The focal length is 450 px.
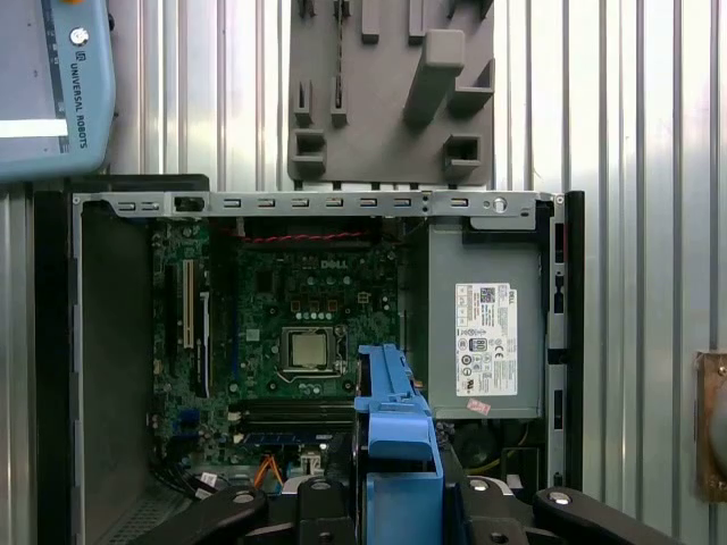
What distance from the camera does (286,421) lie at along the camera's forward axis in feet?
1.438

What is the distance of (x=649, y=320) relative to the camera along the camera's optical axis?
0.467 m

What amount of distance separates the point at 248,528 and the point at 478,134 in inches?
15.52

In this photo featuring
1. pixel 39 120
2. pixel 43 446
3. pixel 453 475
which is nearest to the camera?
pixel 453 475

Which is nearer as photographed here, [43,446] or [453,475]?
[453,475]

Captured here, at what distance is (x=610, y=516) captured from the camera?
0.097 metres

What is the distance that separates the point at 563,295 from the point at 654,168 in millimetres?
270

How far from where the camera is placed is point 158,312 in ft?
1.459

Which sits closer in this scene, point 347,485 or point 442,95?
point 347,485

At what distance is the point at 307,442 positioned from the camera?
1.423 feet

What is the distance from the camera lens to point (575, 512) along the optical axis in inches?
3.90

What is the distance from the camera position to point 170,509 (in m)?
0.401

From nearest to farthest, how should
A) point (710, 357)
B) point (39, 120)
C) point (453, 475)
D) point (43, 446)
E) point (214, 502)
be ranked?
point (214, 502), point (453, 475), point (43, 446), point (39, 120), point (710, 357)

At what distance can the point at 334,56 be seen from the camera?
0.451m

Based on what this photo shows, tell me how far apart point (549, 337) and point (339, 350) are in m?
0.209

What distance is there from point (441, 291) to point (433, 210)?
0.182 feet

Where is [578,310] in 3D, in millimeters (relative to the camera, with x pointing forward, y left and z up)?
(296, -142, -22)

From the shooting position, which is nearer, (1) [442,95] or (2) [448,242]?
(2) [448,242]

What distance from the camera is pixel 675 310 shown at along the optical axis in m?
0.467

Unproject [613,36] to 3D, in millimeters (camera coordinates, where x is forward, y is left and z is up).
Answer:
(464, -262, 252)

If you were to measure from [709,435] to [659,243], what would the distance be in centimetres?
20.5

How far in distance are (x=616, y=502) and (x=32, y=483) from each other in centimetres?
61.4

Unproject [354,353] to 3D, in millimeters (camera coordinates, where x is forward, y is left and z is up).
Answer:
(447, 9, -75)
